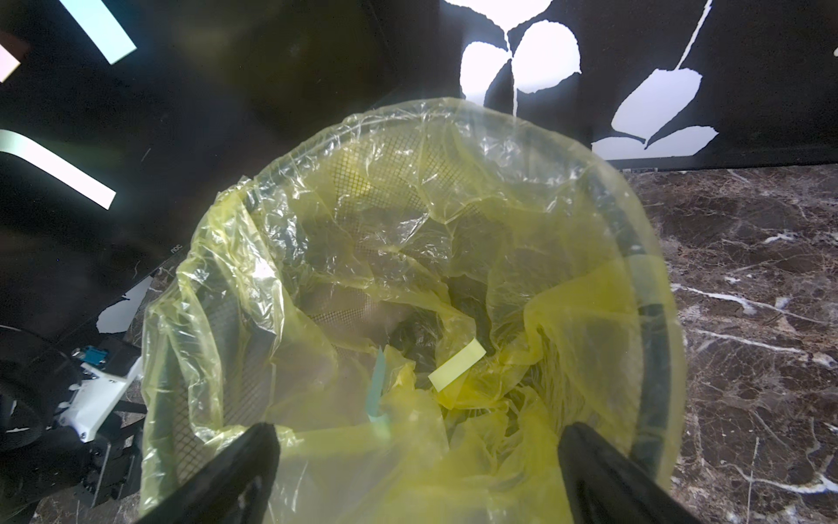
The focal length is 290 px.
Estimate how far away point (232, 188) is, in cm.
19.5
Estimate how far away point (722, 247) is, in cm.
34.1
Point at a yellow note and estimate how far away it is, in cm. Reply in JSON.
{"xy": [457, 364], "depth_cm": 32.4}
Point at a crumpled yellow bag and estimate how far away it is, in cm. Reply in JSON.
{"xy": [408, 204], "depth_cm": 23.6}
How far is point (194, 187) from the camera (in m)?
0.291
